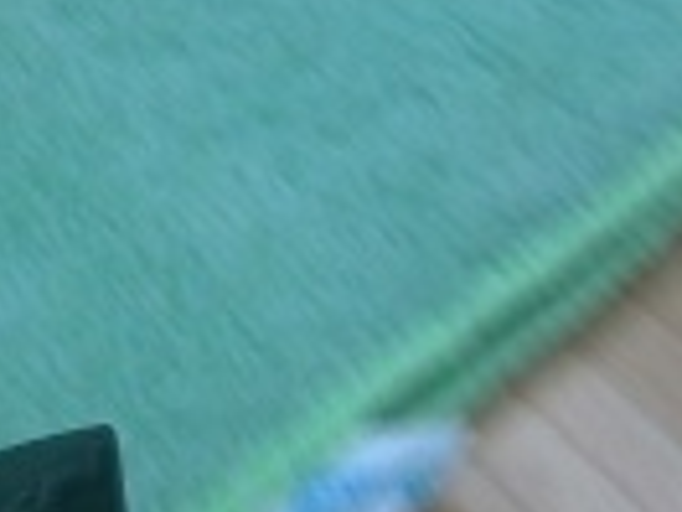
Depth comparison of the spot at pixel x=95, y=43 and the spot at pixel x=276, y=276: the farther is the spot at pixel x=95, y=43.
From the look of it, the spot at pixel x=601, y=276 is 14 centimetres from the camera.
Relative to the camera, the spot at pixel x=364, y=261 sits at a depth of 15 centimetres.
The segment joining the spot at pixel x=601, y=359 and the spot at pixel x=379, y=245 has a length of 3 centimetres.
The vector from the spot at pixel x=601, y=276 to the spot at pixel x=276, y=276 has a length of 4 centimetres.
distance from the spot at pixel x=95, y=43 to the spot at pixel x=286, y=338 is roughly 6 centimetres
Relative to the camera, the spot at pixel x=601, y=359 sits at a depth of 13 centimetres.
The estimated depth of the spot at pixel x=379, y=245 from the camera is 15 centimetres.
